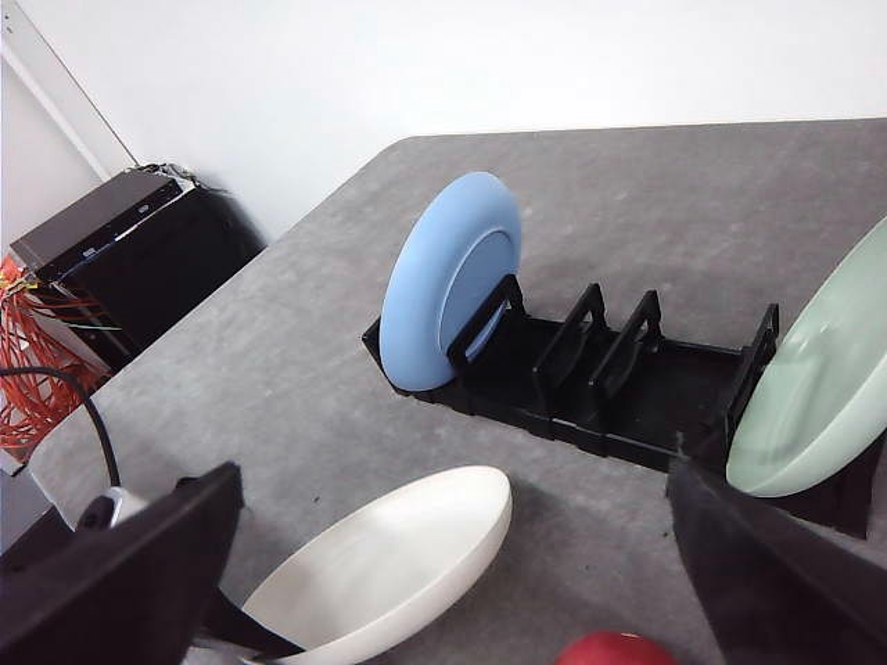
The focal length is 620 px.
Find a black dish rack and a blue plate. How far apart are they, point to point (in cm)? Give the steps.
Black dish rack: at (596, 395), depth: about 44.8 cm
Blue plate: at (451, 281), depth: about 48.0 cm
Offset in the image plane: about 13.4 cm
Depth offset = 48.0 - 44.8 = 3.2 cm
Straight-line distance = sqrt(offset in the image plane^2 + depth offset^2) = sqrt(13.4^2 + 3.2^2) = 13.8 cm
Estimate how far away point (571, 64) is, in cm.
82.8
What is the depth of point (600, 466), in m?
0.473
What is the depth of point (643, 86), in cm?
79.0
